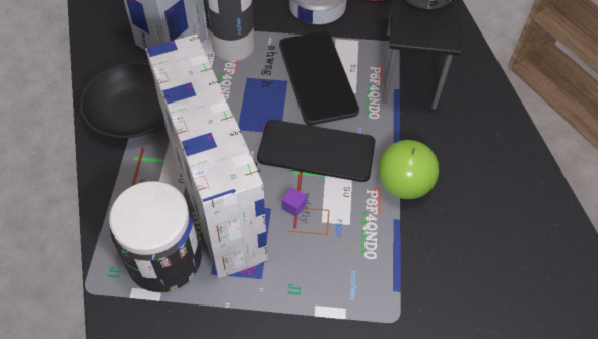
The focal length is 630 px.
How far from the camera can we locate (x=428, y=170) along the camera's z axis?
714mm

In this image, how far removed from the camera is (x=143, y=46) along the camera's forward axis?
2.880ft

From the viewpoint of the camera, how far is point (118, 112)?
81.8 cm

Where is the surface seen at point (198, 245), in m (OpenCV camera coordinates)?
(-0.109, 0.082, 0.679)

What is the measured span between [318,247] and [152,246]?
0.665 ft

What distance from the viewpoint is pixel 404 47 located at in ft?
2.400

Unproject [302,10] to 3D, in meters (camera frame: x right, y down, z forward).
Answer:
(0.004, -0.229, 0.901)

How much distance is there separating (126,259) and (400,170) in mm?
313

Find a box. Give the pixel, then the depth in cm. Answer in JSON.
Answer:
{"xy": [210, 155], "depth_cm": 58.8}

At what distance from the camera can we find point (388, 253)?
71.9 centimetres

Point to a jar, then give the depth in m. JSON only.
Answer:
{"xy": [155, 235], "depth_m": 0.606}

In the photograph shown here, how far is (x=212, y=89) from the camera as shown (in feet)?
2.074

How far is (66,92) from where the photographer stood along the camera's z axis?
2.035 metres

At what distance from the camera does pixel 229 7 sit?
0.795 m

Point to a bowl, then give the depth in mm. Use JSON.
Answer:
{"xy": [123, 102], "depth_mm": 828}

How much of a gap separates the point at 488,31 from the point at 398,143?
1.653 meters

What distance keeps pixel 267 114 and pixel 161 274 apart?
0.903 feet
